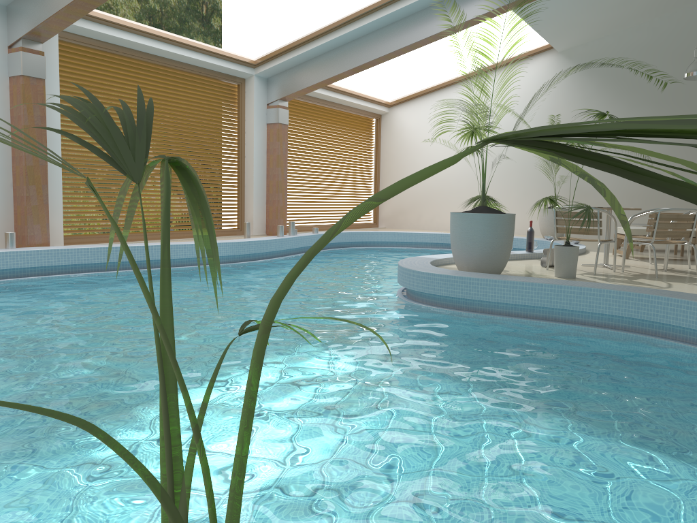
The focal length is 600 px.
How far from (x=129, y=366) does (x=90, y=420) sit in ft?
2.88

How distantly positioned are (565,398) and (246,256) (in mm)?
6961

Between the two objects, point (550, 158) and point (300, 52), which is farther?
point (300, 52)

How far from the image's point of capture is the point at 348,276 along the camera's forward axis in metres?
8.00

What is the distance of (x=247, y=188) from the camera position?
11745 millimetres

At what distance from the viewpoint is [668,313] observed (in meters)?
4.53

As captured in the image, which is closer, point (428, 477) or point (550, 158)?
point (550, 158)

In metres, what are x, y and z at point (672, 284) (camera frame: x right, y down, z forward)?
(3.13, 0.23, 5.83)

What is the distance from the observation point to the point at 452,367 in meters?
3.71

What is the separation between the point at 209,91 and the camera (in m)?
11.2

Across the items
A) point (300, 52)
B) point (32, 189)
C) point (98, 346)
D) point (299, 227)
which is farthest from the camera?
point (299, 227)

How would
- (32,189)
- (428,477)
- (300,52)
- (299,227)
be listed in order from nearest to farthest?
(428,477) < (32,189) < (300,52) < (299,227)

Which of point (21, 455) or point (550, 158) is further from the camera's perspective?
point (21, 455)

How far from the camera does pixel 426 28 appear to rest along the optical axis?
992 cm

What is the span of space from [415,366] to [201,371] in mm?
1279

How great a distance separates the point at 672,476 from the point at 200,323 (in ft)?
11.6

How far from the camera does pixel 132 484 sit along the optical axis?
212cm

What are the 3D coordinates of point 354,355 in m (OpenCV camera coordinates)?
(0.04, 0.61, 3.95)

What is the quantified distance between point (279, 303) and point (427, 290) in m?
5.55

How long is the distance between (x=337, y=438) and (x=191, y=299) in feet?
12.1

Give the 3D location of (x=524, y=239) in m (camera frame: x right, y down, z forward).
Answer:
(3.39, -0.43, 11.64)

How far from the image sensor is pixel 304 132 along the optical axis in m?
13.6

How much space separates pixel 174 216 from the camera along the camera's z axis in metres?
10.7
